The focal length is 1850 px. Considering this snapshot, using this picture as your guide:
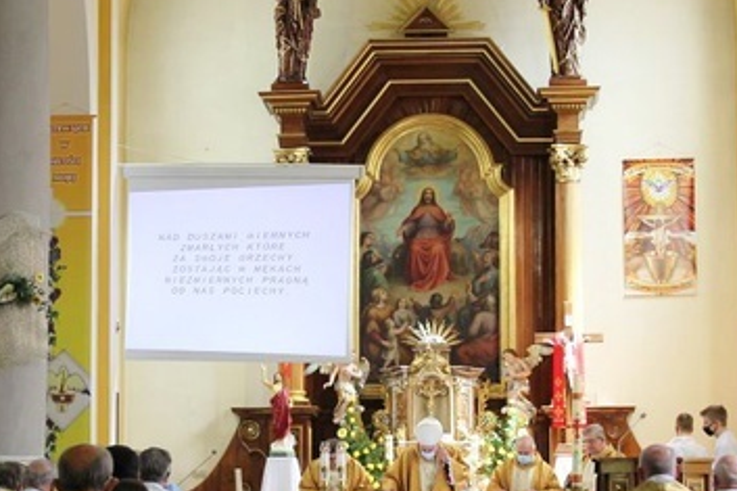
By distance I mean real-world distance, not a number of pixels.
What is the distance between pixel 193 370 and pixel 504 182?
3.71m

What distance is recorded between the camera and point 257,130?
19367mm

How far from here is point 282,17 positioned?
18.3 metres

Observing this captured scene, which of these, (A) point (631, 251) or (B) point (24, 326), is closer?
(B) point (24, 326)

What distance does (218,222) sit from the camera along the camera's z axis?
48.5 feet

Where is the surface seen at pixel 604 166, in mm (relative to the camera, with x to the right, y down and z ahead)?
(2418, -809, 19254)

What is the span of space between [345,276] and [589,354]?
195 inches

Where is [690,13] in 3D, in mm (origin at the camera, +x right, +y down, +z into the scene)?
(3307, -2380, 19473)

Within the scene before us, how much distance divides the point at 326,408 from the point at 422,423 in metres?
2.85

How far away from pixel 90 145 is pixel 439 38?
4260 millimetres

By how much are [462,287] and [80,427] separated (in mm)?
4709

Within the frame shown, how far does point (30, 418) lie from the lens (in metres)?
10.4

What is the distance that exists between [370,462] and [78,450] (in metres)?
10.9

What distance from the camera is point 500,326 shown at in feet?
61.6

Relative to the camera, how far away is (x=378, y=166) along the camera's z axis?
62.4ft

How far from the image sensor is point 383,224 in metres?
19.1

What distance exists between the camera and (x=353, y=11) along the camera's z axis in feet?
64.4

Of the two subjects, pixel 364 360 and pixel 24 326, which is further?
pixel 364 360

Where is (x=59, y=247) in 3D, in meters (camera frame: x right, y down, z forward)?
(-2.61, 0.01, 15.58)

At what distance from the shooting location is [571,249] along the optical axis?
1852 cm

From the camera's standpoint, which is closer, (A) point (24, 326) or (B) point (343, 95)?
(A) point (24, 326)
